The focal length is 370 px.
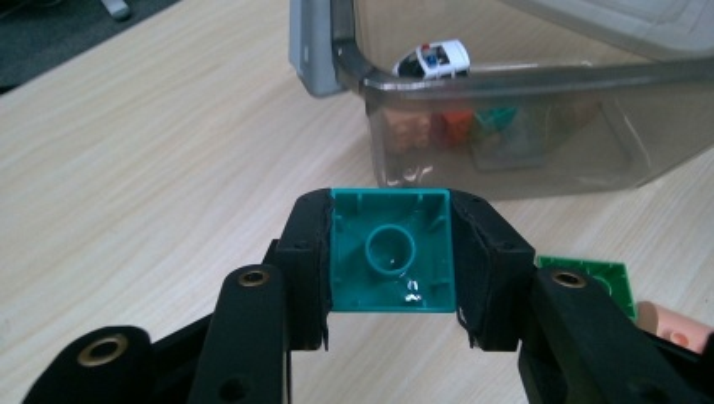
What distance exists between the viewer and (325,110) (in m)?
0.30

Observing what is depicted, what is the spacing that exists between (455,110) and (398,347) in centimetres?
14.3

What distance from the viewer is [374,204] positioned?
0.10 m

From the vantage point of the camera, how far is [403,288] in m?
0.10

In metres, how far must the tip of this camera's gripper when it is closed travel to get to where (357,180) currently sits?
0.16

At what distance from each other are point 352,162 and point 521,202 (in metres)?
0.12

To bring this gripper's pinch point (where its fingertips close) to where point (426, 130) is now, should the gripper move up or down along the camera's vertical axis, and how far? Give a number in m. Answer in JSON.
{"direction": "up", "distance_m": 0.043}

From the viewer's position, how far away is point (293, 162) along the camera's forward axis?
0.28 metres

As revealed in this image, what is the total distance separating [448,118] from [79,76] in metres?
0.36

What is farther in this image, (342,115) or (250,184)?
(342,115)

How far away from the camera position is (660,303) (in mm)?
217

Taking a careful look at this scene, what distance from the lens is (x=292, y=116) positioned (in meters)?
0.30

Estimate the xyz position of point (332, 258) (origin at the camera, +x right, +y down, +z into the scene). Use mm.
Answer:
(-6, 14, 94)

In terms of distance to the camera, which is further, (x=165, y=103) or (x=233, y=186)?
(x=165, y=103)

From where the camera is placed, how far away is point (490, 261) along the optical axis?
7.5 centimetres

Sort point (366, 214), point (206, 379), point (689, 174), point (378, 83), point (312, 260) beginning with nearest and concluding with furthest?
point (206, 379) → point (312, 260) → point (366, 214) → point (378, 83) → point (689, 174)

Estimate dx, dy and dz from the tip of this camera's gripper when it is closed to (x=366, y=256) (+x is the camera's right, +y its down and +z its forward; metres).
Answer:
(-0.007, 0.007, -0.018)

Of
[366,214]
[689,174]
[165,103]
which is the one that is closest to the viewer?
[366,214]

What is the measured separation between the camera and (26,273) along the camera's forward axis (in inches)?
9.78

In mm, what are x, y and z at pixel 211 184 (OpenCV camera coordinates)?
(-109, -14, 274)

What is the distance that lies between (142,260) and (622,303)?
0.30 meters

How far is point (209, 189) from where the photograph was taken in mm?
272

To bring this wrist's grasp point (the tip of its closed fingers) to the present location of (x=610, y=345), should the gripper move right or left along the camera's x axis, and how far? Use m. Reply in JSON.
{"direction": "right", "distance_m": 0.029}

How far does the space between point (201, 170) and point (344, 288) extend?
0.22 metres

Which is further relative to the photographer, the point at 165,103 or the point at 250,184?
the point at 165,103

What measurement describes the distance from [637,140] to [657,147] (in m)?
0.02

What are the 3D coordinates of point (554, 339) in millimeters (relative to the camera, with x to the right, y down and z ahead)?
(34, 23, 62)
